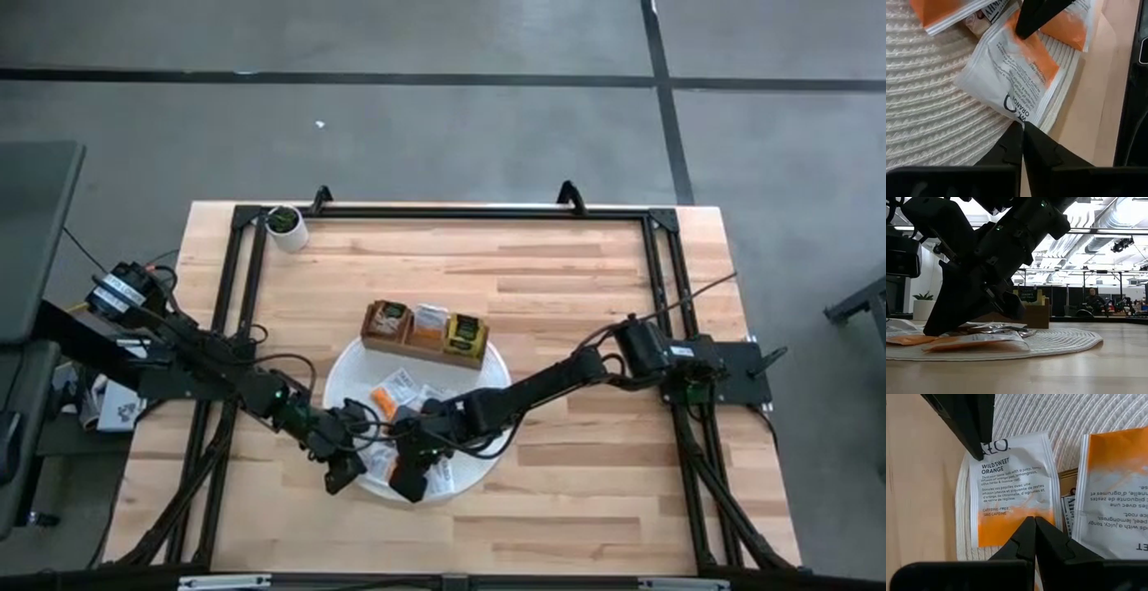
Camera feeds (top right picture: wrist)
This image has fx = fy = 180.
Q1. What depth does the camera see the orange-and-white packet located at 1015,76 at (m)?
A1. Approximately 0.116 metres

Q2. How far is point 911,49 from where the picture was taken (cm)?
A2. Approximately 8.2 centimetres

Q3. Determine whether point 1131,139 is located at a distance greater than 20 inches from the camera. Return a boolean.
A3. False

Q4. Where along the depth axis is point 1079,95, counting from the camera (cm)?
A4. Approximately 17.5 centimetres

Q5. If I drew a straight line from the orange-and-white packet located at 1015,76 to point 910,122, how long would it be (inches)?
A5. Approximately 2.6 inches

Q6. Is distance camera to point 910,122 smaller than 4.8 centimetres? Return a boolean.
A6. False

